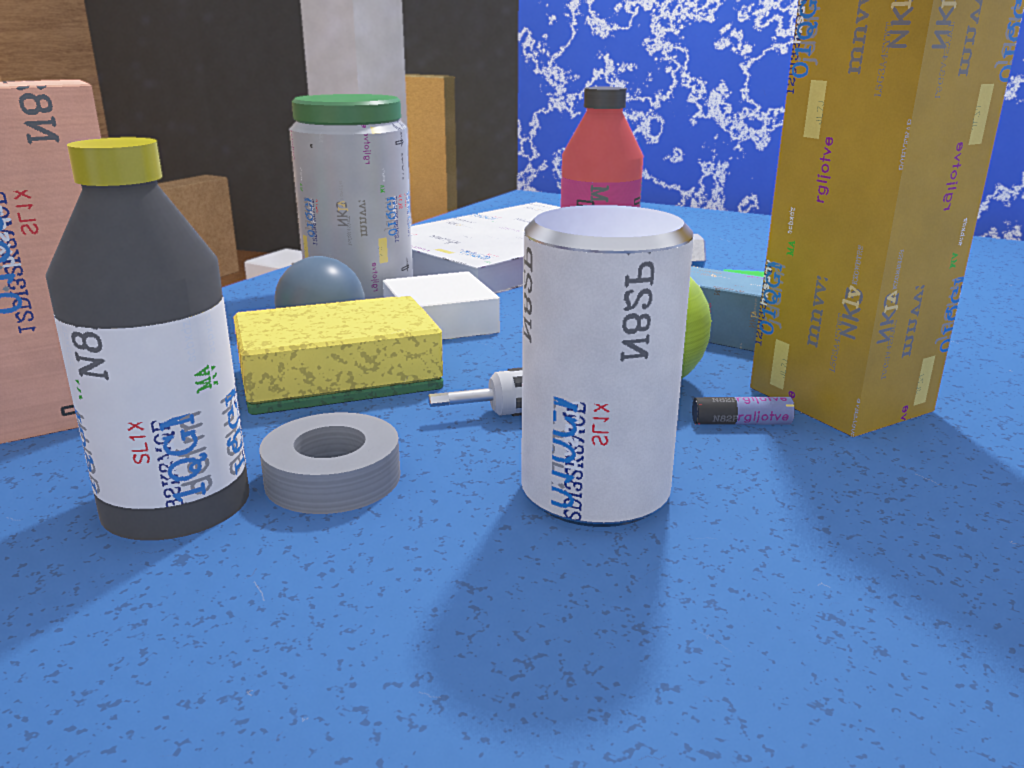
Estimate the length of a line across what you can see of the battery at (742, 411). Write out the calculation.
Real span ≈ 5.3 cm
Edge pixels: (692, 411), (794, 411)
Apparent span = 794 - 692 = 102 px
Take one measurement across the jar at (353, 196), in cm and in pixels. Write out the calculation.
Real span ≈ 7.8 cm
Edge pixels: (296, 199), (408, 194)
Apparent span = √((408 - 296)² + (199 - 194)²) = 112 px
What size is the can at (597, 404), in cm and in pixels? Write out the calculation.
Real span ≈ 13.2 cm
Edge pixels: (590, 526), (610, 205)
Apparent span = √((610 - 590)² + (526 - 205)²) = 322 px
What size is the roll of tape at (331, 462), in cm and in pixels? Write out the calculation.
Real span ≈ 5.9 cm
Edge pixels: (262, 471), (398, 454)
Apparent span = √((398 - 262)² + (471 - 454)²) = 137 px
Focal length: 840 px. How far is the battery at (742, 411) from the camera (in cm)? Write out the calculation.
Distance from the camera = focal length · real span / apparent span = 840 · 5.3 / 102 = 43.6 cm
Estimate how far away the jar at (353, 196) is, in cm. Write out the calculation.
Distance from the camera = focal length · real span / apparent span = 840 · 7.8 / 112 = 58.5 cm
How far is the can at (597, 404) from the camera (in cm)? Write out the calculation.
Distance from the camera = focal length · real span / apparent span = 840 · 13.2 / 322 = 34.4 cm
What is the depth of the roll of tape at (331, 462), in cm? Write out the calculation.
Distance from the camera = focal length · real span / apparent span = 840 · 5.9 / 137 = 36.2 cm
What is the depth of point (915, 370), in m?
0.431
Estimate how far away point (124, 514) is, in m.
0.335
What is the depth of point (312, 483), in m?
0.351
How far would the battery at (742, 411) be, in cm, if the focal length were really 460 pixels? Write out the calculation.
Distance from the camera = focal length · real span / apparent span = 460 · 5.3 / 102 = 23.9 cm
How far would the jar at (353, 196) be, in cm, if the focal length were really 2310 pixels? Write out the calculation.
Distance from the camera = focal length · real span / apparent span = 2310 · 7.8 / 112 = 160.9 cm
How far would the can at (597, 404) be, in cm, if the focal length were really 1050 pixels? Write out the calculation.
Distance from the camera = focal length · real span / apparent span = 1050 · 13.2 / 322 = 43.0 cm
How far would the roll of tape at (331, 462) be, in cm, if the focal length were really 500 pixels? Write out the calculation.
Distance from the camera = focal length · real span / apparent span = 500 · 5.9 / 137 = 21.5 cm
